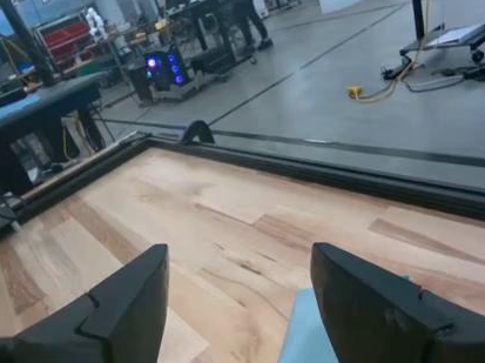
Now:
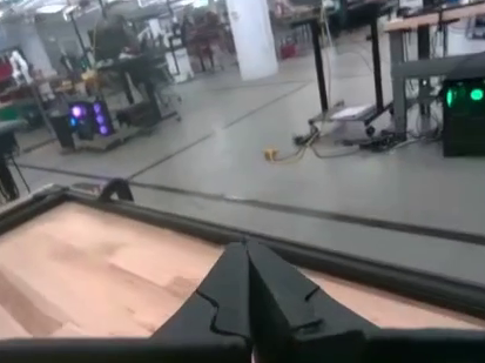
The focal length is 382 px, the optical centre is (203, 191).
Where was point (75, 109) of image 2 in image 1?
[150, 61]
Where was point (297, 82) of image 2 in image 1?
[387, 8]
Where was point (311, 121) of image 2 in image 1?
[404, 51]
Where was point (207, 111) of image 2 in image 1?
[284, 50]
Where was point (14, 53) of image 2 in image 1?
[90, 10]
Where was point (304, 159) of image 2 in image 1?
[395, 94]
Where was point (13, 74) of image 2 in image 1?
[90, 31]
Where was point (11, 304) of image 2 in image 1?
[108, 241]
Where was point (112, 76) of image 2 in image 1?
[184, 23]
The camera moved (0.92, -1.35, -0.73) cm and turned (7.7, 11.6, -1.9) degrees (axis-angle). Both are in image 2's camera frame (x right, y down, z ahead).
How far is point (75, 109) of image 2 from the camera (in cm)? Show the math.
Match in image 1: (150, 61)
Lens distortion: small
Without the rotation = (150, 61) rotated by (-7.7, -11.6, 1.9) degrees = (75, 108)
Parallax in y = 108 - 109 = -1 px, too small to triangulate
Depth ≈ 504.5 cm
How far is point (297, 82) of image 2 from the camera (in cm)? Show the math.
Match in image 1: (387, 8)
Lens distortion: small
Without the rotation = (387, 8) rotated by (-7.7, -11.6, 1.9) degrees = (297, 82)
Parallax in x = 297 - 297 = 0 px, too small to triangulate
Depth ≈ 543.9 cm
